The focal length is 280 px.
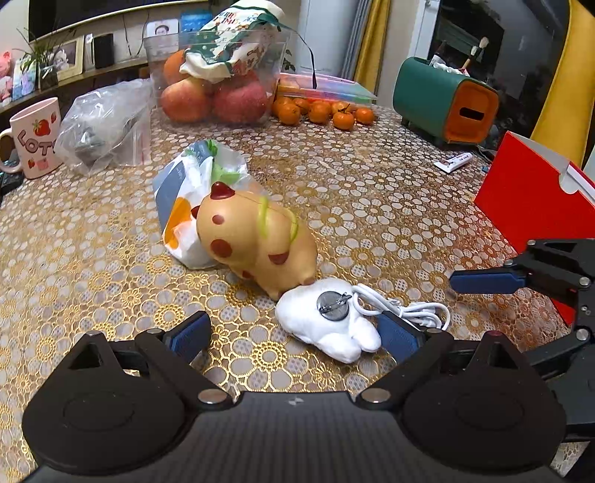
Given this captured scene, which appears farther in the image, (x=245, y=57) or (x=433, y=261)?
(x=245, y=57)

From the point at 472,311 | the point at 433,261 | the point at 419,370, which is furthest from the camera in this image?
the point at 433,261

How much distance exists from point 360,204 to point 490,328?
169 mm

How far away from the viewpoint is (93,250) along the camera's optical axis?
18.7 cm

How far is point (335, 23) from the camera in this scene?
1.17 meters

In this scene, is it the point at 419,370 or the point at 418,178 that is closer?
the point at 419,370

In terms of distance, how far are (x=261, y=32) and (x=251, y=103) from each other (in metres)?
0.12

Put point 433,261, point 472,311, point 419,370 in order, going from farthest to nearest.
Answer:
1. point 433,261
2. point 472,311
3. point 419,370

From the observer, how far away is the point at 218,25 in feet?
1.03

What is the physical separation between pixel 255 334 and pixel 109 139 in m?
0.28

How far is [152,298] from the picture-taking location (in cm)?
16.7

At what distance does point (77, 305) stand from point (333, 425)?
7.52 inches

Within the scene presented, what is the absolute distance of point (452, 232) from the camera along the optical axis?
25.8cm

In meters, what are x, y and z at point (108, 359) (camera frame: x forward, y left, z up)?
(0.065, 0.056, -0.033)

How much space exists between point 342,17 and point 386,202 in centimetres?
150.3

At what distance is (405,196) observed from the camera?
292mm

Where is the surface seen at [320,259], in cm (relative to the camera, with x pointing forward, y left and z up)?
(20.9, -2.0, -0.9)

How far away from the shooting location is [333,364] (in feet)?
0.49

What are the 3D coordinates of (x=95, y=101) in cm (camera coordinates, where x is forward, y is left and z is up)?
(24.4, 24.7, 18.1)

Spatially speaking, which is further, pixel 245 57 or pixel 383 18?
pixel 383 18

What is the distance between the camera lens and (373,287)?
0.20m

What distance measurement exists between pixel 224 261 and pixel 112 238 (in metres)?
0.13

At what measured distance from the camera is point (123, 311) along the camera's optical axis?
0.510 feet
